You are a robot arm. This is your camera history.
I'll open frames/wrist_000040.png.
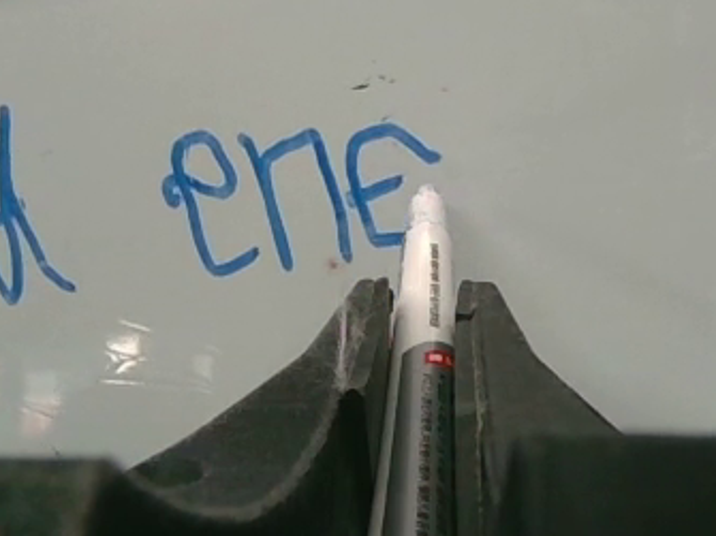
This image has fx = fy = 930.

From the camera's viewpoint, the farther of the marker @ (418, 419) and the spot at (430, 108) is the spot at (430, 108).
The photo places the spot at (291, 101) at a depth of 22.3 centimeters.
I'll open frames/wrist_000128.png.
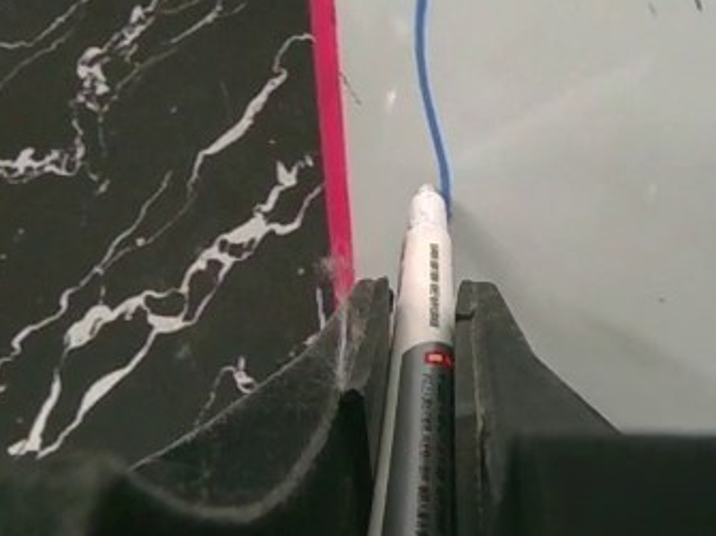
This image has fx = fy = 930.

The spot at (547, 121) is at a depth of 19.0 centimeters.
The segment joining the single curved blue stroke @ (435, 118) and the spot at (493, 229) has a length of 2.9 centimeters.
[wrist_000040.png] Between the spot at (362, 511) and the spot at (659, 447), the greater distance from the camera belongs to the spot at (362, 511).
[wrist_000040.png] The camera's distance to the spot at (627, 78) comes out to 19.8 centimeters.
